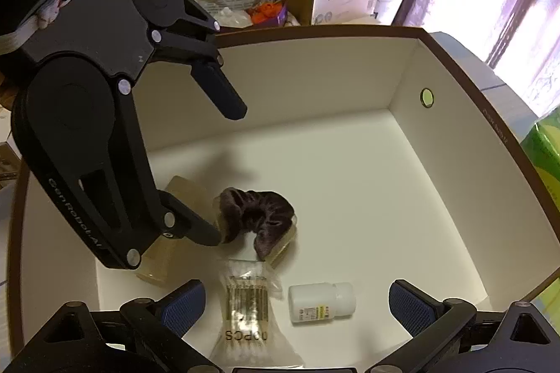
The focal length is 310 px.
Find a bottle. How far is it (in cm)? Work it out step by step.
Position in the image: (322, 303)
Edge pixels: (288, 305), (355, 300)
Size in the image = √((355 - 288)² + (305 - 300)²) = 67 px
Real size ≈ 4.9 cm
Depth = focal length · real size / size in the image = 310 · 4.9 / 67 = 22.7 cm
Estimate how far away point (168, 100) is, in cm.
23.5
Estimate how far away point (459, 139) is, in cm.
24.6
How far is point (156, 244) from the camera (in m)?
0.21
